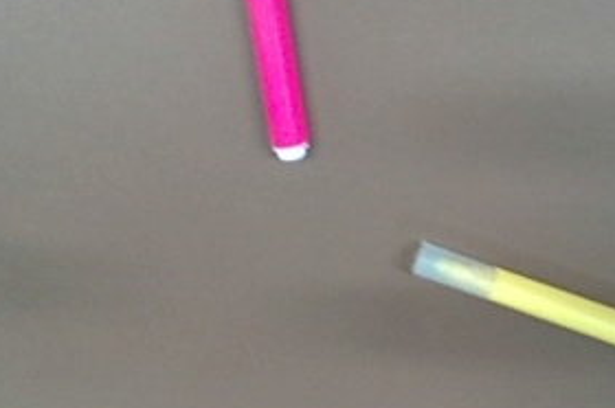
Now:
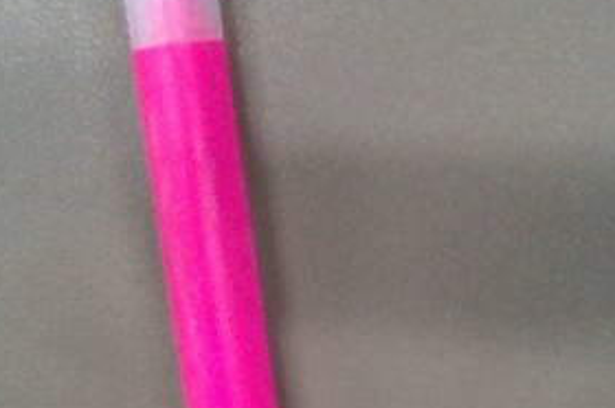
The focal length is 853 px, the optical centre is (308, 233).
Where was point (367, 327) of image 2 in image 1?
[338, 37]
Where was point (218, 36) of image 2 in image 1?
out of view
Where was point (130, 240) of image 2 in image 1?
[235, 7]
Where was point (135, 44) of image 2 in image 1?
out of view
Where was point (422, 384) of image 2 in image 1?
[363, 61]
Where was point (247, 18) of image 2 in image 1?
out of view
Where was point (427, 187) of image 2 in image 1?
out of view
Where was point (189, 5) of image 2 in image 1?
out of view
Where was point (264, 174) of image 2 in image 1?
out of view
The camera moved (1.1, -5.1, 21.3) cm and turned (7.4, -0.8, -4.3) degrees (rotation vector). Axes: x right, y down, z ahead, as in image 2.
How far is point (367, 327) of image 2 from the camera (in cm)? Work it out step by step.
In image 1: (338, 37)
Lens distortion: small
With the camera's turn undone = (338, 37) rotated by (-7.4, 0.8, 4.3) degrees = (359, 153)
Disparity in y = 153 - 327 = -174 px
Pixels from centre = 153 - 233 = -80 px
Depth = (focal length × move down - pixels from centre × move ahead) / disparity = (853 × (-5.1) - (-80) × 21.3) / (-174) = (-4350.3 - (-1704)) / (-174) = -2646.3 / (-174) = 15.2 cm
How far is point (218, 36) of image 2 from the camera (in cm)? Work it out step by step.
In image 1: out of view, so can't triangulate
Depth by eye ≈ 13.6 cm
